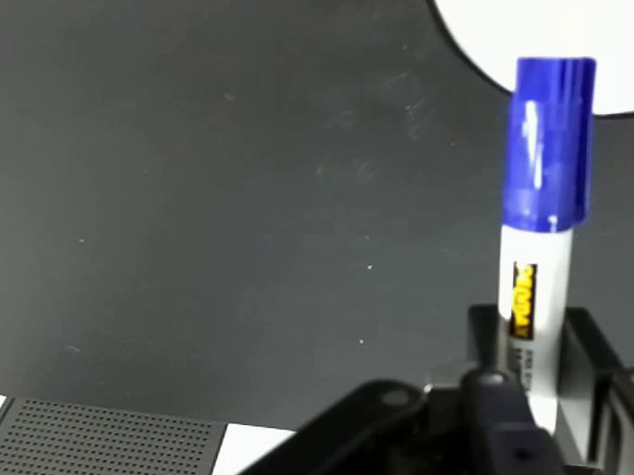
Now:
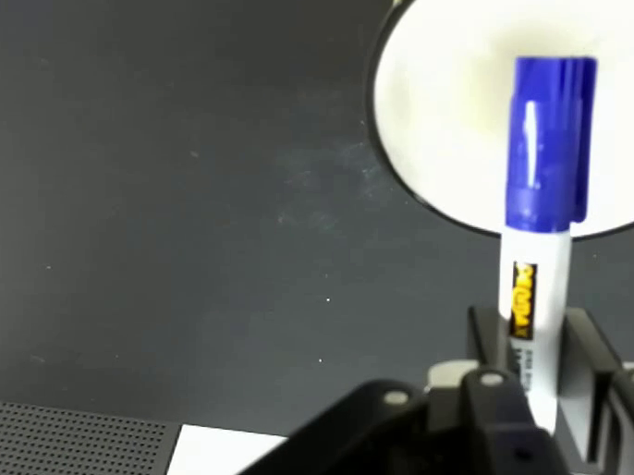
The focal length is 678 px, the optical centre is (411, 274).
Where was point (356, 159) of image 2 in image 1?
[399, 93]
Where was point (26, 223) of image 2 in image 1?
[60, 183]
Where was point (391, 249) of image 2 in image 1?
[437, 203]
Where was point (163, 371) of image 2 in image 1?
[201, 353]
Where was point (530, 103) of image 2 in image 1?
moved
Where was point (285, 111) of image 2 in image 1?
[322, 39]
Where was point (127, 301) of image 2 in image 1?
[163, 272]
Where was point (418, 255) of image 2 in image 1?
[466, 209]
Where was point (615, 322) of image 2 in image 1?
out of view
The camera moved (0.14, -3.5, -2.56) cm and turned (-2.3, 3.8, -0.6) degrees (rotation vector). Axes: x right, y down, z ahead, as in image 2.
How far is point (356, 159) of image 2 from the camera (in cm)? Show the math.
In image 1: (399, 93)
Lens distortion: small
With the camera's turn undone = (399, 93) rotated by (2.3, -3.8, 0.6) degrees = (356, 62)
Shift in y = 62 − 159 = -97 px
Pixels from centre = 62 − 274 = -212 px
Depth = (focal length × move down − pixels from centre × move ahead) / shift = (678 × (-3.5) − (-212) × (-2.56)) / (-97) = (-2373 − 542.72) / (-97) = -2915.72 / (-97) = 30.1 cm
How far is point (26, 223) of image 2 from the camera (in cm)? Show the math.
In image 1: (60, 183)
Lens distortion: small
With the camera's turn undone = (60, 183) rotated by (2.3, -3.8, 0.6) degrees = (-1, 147)
Shift in y = 147 − 223 = -76 px
Pixels from centre = 147 − 274 = -127 px
Depth = (focal length × move down − pixels from centre × move ahead) / shift = (678 × (-3.5) − (-127) × (-2.56)) / (-76) = (-2373 − 325.12) / (-76) = -2698.12 / (-76) = 35.5 cm
